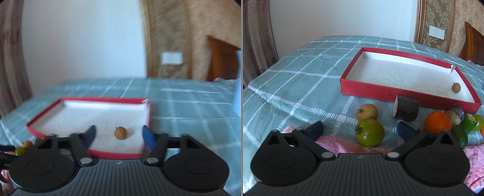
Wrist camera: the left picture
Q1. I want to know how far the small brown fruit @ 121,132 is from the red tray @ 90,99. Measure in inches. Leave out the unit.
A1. 7

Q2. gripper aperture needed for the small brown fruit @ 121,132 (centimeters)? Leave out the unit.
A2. 3

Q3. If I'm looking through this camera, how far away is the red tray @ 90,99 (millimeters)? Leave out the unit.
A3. 365

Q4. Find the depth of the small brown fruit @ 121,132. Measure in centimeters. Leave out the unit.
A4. 22

